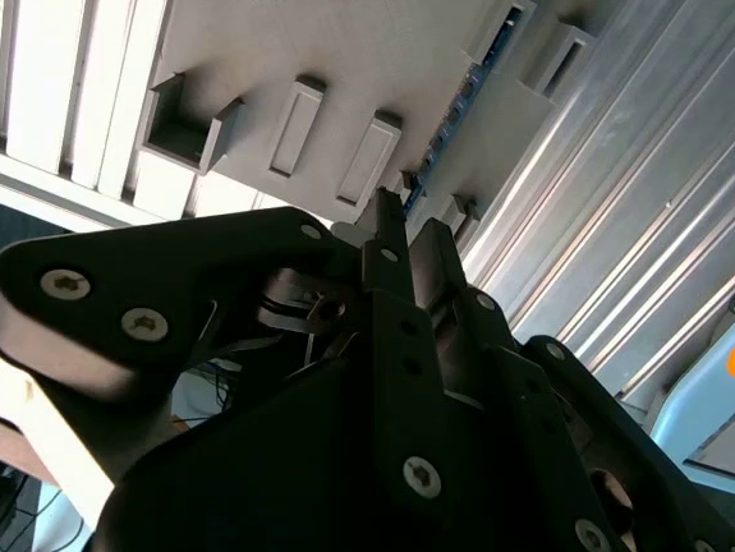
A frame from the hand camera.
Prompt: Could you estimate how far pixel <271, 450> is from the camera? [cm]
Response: 7

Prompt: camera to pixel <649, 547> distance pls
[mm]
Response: 89

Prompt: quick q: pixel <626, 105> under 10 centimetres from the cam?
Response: no

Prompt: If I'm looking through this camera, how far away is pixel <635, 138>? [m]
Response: 0.30

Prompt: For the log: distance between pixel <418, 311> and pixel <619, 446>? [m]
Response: 0.05

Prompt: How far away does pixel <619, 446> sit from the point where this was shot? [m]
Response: 0.10

